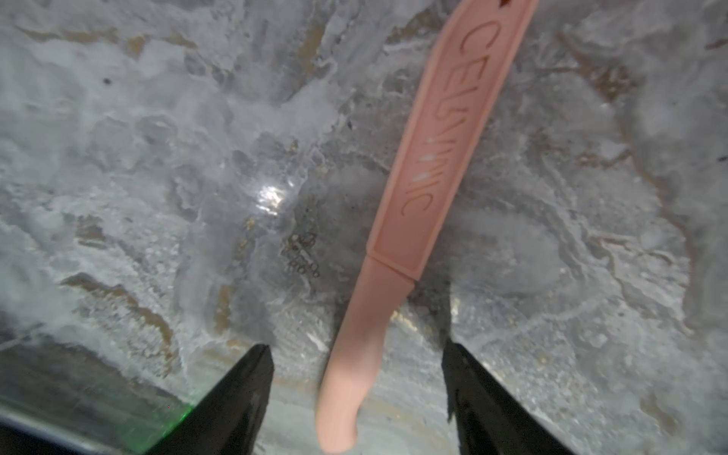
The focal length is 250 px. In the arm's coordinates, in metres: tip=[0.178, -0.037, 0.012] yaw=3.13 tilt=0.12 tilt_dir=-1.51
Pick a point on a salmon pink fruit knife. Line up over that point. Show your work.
Salmon pink fruit knife: at (481, 35)
Spot straight below the gripper: (358, 353)
Gap right in the image ≈ 0.031 m
Gap up in the image ≈ 0.097 m
Image right, in the arm's axes = (cos(yaw), sin(yaw)) = (cos(3.13), sin(3.13)) = (-1.000, 0.012)
Image up, in the arm's axes = (-sin(yaw), cos(yaw)) = (-0.012, -1.000)
Move = gap right · image right + gap up · image up = 0.031 · (-1.000, 0.012) + 0.097 · (-0.012, -1.000) = (-0.032, -0.097) m
New position = tip + move = (0.178, -0.037) + (-0.032, -0.097) = (0.146, -0.134) m
Distance to move = √((-0.032)² + (-0.097)²) = 0.102 m
Already lined up (within 0.02 m)? 0.102 ≥ 0.02, so no
